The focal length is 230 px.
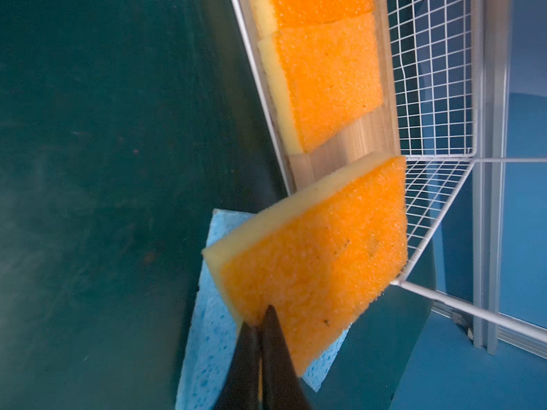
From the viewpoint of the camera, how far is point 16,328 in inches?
3.64

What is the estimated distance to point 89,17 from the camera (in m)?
0.092

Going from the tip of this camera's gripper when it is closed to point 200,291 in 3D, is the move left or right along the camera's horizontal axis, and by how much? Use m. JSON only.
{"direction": "left", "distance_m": 0.036}

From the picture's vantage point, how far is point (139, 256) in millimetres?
121

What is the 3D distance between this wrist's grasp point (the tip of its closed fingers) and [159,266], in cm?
6.6

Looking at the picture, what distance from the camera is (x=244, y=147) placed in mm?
158

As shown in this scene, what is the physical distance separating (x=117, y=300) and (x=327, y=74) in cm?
17.9

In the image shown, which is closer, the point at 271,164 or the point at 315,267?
the point at 315,267

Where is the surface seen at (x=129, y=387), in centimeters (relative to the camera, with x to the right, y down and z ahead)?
(-7.9, 9.4, 12.7)

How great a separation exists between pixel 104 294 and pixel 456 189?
0.894 feet

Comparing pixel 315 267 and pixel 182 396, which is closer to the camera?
pixel 315 267

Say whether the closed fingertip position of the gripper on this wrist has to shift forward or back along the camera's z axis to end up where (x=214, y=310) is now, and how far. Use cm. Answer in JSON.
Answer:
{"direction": "forward", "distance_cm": 4.5}

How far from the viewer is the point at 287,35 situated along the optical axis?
0.424 ft

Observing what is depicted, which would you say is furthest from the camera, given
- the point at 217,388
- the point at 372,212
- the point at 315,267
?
the point at 217,388

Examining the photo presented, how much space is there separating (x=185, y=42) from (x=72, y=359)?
162 mm

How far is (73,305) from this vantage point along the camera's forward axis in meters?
0.105

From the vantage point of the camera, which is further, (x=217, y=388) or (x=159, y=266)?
(x=217, y=388)

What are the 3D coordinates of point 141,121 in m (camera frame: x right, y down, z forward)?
(-0.069, -0.041, 0.112)

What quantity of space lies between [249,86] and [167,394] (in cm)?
19.1

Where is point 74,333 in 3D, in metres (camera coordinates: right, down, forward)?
(-0.095, 0.057, 0.106)

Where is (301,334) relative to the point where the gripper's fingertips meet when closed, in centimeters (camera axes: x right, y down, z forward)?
(2.0, 0.9, 0.9)

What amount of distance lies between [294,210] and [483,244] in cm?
40.9

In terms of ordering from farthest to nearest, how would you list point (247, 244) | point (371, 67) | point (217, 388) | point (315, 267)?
point (371, 67), point (217, 388), point (315, 267), point (247, 244)

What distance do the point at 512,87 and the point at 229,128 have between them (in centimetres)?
37.7

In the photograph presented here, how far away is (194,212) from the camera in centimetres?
13.9

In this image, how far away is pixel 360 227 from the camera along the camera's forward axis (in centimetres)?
12.3

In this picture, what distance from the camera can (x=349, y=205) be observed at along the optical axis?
115 mm
